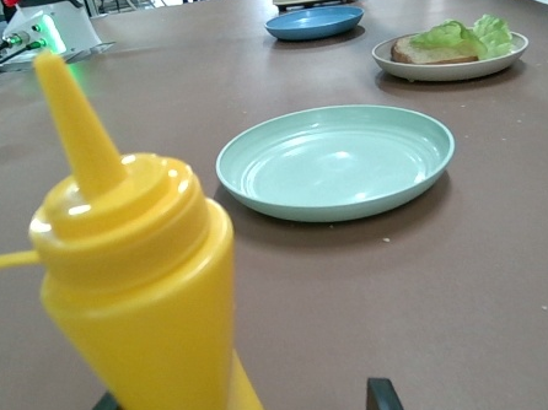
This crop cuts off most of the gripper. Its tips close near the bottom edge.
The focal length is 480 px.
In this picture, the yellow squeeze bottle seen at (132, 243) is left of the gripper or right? Going by the photo, left.
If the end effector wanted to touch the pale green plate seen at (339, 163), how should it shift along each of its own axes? The gripper should go 5.8 cm right, 8.0 cm up and 26.5 cm forward.
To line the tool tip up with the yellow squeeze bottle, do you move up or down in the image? Needs to go up.
